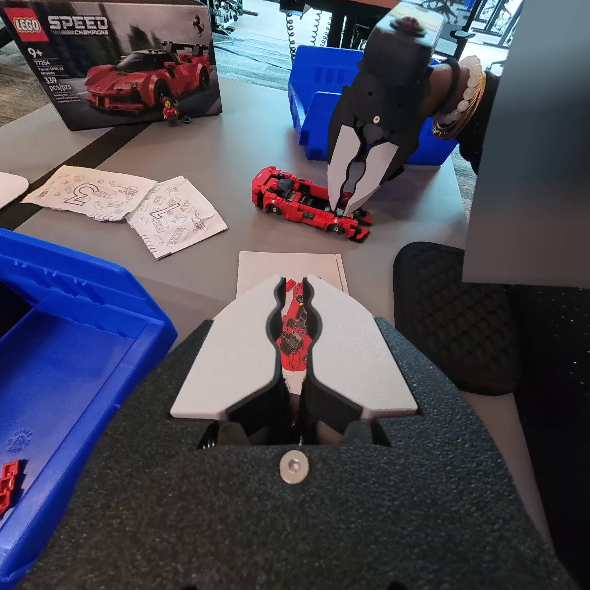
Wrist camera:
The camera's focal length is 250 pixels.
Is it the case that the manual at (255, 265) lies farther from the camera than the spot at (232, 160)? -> no
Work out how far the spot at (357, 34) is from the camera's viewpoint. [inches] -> 57.6 inches
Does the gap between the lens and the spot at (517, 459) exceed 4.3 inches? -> yes
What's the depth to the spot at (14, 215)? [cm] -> 29.9 centimeters
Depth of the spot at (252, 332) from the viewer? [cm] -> 8.9 centimeters
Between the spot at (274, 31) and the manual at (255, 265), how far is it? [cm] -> 475.5 centimeters
